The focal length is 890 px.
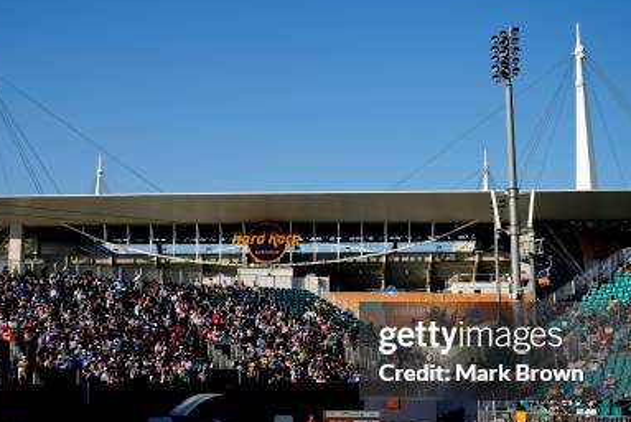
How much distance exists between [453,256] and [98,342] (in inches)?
1138

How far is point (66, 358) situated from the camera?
37280mm

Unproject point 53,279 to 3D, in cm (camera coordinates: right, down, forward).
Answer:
(-1380, 360, 4612)

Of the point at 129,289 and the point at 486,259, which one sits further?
the point at 486,259

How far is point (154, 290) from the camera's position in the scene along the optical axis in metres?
48.6

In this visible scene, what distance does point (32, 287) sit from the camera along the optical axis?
4433cm

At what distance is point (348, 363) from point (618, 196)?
68.0 feet

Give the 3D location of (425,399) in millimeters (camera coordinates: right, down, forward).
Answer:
(4862, 8330, 39319)

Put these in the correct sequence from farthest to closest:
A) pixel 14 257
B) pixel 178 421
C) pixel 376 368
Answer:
pixel 14 257 > pixel 376 368 > pixel 178 421

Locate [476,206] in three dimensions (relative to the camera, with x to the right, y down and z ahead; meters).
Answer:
(10.01, -0.24, 55.96)

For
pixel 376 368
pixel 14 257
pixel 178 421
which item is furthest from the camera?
pixel 14 257

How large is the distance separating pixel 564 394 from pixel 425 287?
26170 millimetres

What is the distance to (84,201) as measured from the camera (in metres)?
55.1

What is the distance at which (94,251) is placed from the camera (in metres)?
62.3

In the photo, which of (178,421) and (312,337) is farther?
(312,337)

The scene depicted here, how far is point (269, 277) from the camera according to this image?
57.1 m

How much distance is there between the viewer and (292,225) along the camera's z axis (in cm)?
6038

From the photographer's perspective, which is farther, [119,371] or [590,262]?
[590,262]

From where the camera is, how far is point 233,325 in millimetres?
46481

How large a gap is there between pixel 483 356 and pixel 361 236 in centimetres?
2303

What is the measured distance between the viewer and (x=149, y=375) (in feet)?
128

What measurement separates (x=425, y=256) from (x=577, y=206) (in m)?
10.9

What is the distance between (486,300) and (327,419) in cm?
1852
